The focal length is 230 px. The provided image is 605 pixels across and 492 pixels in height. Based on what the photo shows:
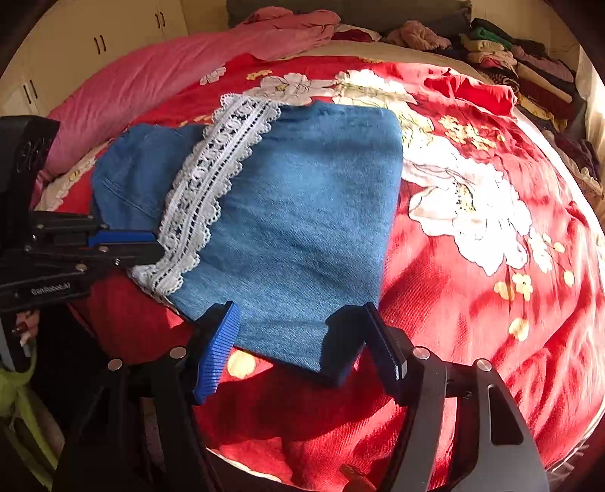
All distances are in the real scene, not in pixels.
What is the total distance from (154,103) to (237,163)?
1.764 ft

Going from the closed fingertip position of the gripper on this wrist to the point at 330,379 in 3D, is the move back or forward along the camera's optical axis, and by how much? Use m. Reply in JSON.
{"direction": "back", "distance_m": 0.029}

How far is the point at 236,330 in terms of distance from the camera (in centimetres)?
10.9

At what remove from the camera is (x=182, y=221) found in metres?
0.151

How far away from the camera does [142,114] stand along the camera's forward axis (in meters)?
0.428

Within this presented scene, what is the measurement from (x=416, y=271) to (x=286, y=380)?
9.8 cm

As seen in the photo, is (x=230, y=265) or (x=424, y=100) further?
(x=424, y=100)

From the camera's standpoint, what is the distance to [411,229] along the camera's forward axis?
0.486 ft

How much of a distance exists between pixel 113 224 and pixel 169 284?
113 millimetres

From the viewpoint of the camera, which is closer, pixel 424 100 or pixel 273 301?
pixel 273 301

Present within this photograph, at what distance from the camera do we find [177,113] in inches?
13.42

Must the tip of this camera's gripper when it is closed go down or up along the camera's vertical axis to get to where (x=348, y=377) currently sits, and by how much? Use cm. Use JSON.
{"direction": "down", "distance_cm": 2.8}

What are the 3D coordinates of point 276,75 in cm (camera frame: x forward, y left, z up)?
(34.0, 4.3, 31.9)

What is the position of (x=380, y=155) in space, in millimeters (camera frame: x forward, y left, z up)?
(161, -61, 72)

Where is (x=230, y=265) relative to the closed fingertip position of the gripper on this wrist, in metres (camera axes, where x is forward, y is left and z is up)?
(0.005, 0.043, 0.027)

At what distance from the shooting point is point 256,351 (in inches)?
4.42

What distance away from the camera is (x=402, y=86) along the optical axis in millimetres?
320

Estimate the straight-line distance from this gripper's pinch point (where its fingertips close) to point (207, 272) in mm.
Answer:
63

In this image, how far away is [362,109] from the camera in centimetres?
19.5

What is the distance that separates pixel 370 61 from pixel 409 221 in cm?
47.8

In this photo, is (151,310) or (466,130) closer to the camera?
(151,310)

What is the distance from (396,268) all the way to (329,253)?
44mm

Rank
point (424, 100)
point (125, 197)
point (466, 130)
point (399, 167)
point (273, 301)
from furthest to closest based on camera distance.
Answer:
point (424, 100), point (466, 130), point (125, 197), point (399, 167), point (273, 301)

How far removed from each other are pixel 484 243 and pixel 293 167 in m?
0.155

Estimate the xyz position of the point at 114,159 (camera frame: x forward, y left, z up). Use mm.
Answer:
(187, 213, 103)

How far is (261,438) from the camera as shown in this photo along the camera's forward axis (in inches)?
3.82

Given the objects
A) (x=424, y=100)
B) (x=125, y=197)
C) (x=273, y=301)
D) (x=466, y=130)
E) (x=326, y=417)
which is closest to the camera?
(x=326, y=417)
